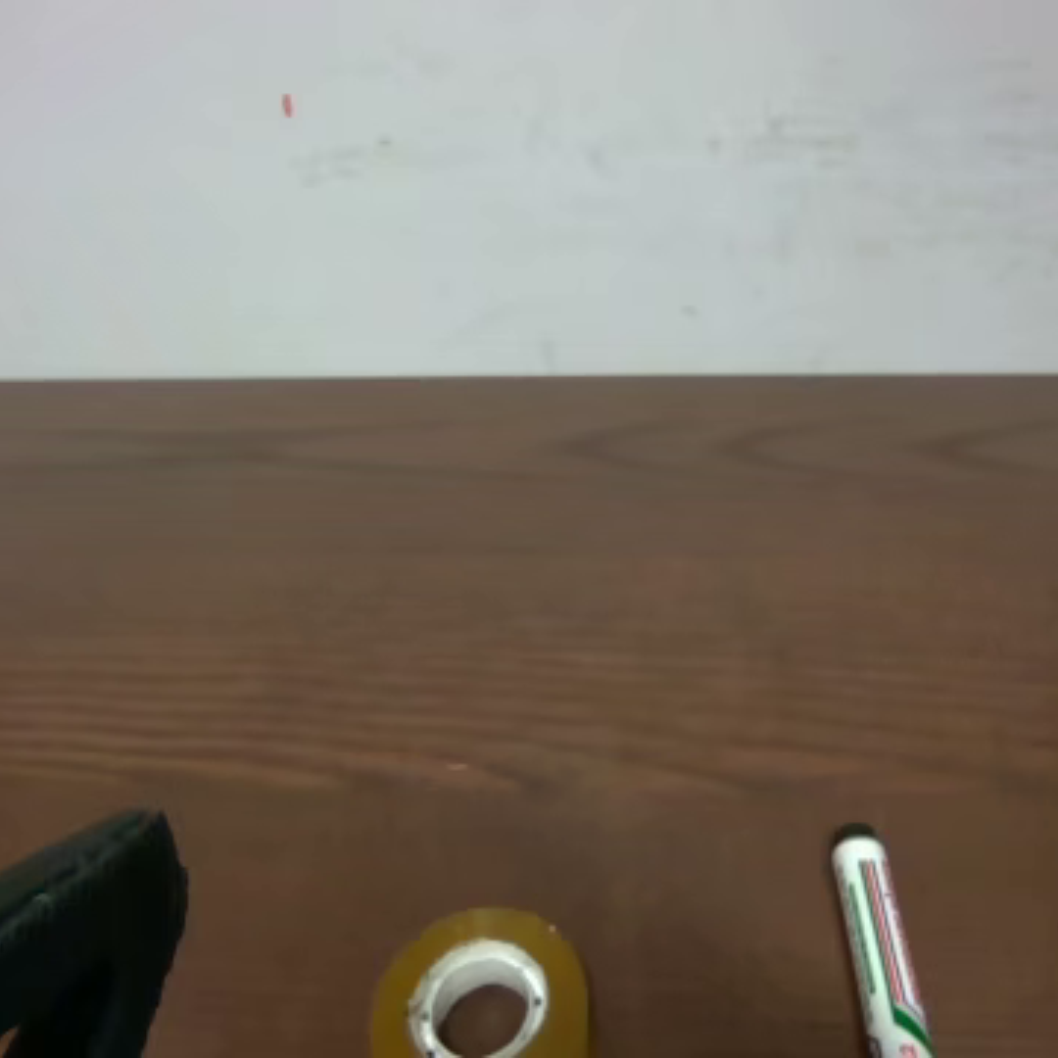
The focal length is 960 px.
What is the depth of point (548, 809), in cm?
31.4
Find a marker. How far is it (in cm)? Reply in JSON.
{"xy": [859, 862], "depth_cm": 27.5}
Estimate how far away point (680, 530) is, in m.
0.457
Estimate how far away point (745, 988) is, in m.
0.259
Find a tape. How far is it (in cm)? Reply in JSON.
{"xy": [486, 944], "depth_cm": 25.2}
